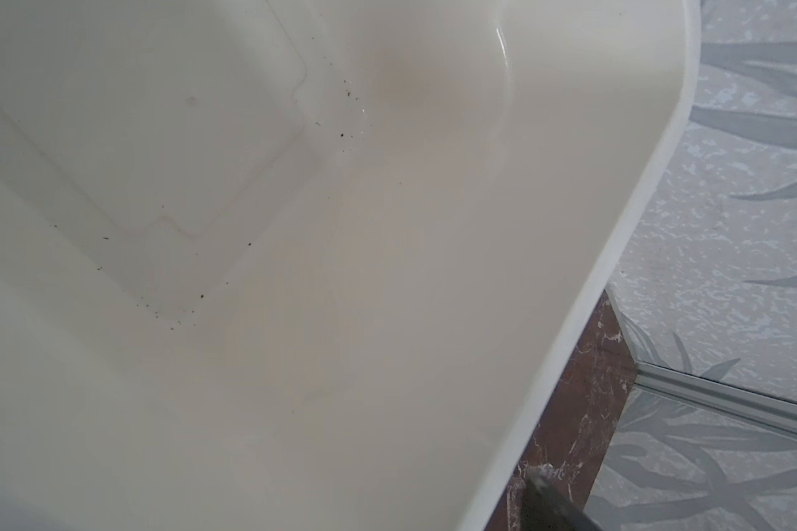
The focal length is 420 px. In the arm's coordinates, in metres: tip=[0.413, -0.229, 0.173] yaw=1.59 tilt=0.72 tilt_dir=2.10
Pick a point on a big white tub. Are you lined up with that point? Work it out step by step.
Big white tub: pixel (205, 175)
Going straight down, the gripper lands at: (151, 329)
Error right in the picture ~ 0.030 m
Error up in the picture ~ 0.075 m
Picture right, in the arm's axes = (cos(yaw), sin(yaw)) = (cos(1.59), sin(1.59)) = (-0.019, 1.000)
Picture up, in the arm's axes = (-sin(yaw), cos(yaw)) = (-1.000, -0.019)
Move = error right * picture right + error up * picture up = 0.030 * (-0.019, 1.000) + 0.075 * (-1.000, -0.019) = (-0.076, 0.029) m
Target = tip + move = (0.413, -0.229) + (-0.076, 0.029) = (0.337, -0.200) m
Distance to move = sqrt((-0.076)**2 + 0.029**2) = 0.081 m
Lined up (within 0.02 m)? 0.081 >= 0.02, so no
